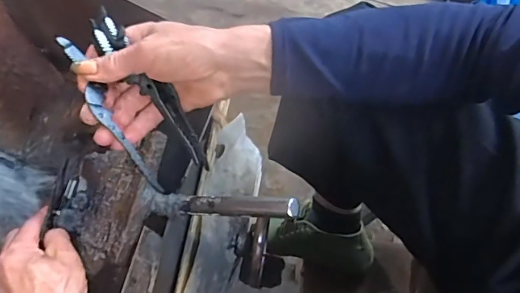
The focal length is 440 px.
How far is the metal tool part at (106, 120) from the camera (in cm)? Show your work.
Endpoints: (64, 37), (152, 187)
True span ≈ 14.9 cm
Apparent span = √((152 − 64)² + (187 − 37)²) = 174 px
Depth = focal length × true span ÷ apparent span = 440 × 14.9 ÷ 174 = 37.7 cm
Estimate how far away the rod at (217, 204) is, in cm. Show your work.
Endpoints: (152, 202), (300, 208)
True span ≈ 14.5 cm
Apparent span = √((300 − 152)² + (208 − 202)²) = 148 px
Depth = focal length × true span ÷ apparent span = 440 × 14.5 ÷ 148 = 43.1 cm
